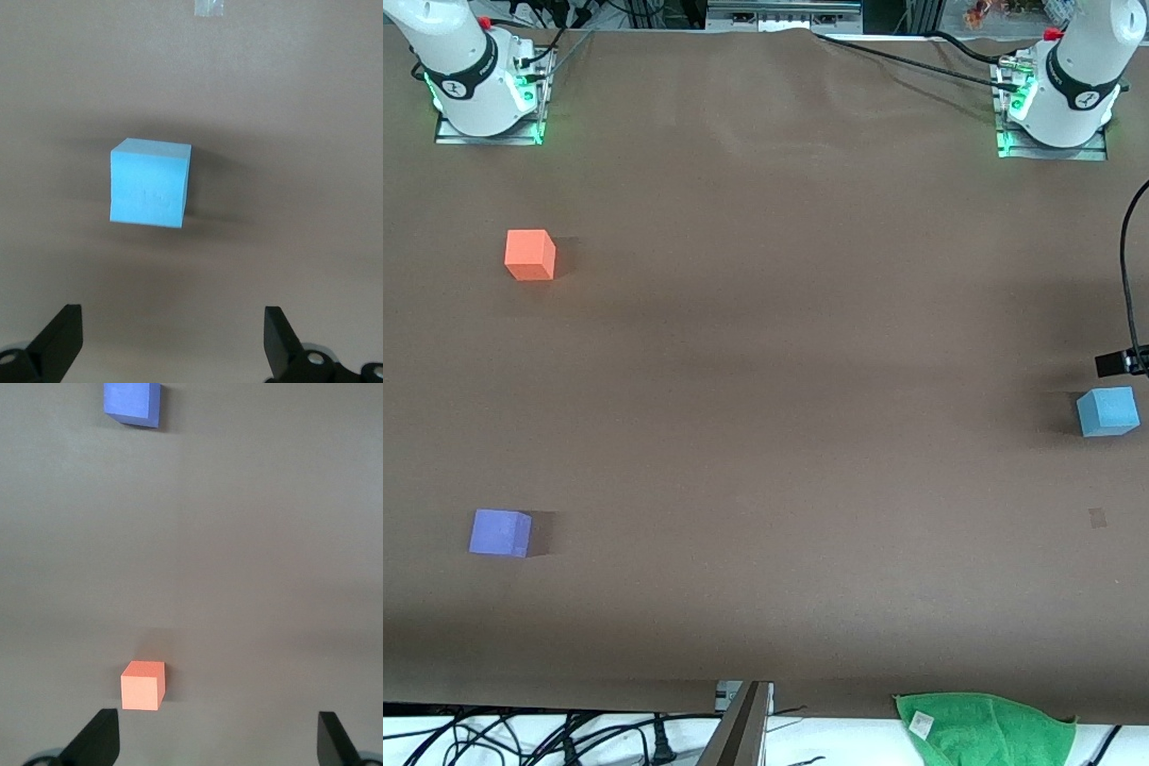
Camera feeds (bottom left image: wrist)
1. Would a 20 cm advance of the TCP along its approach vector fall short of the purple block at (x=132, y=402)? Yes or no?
yes
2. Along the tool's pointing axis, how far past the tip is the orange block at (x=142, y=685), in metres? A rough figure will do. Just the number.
0.38
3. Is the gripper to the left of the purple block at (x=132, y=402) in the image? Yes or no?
no
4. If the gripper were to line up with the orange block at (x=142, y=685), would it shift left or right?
left
